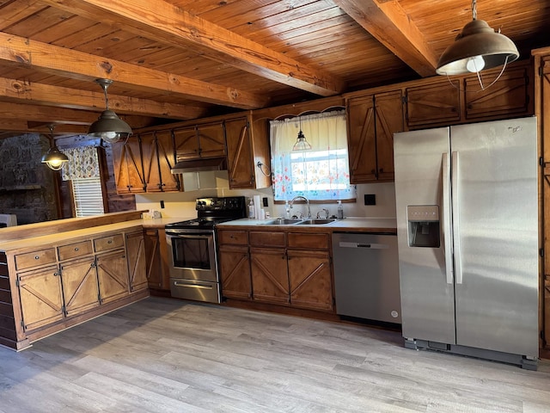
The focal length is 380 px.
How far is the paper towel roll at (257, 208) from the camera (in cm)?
466.0
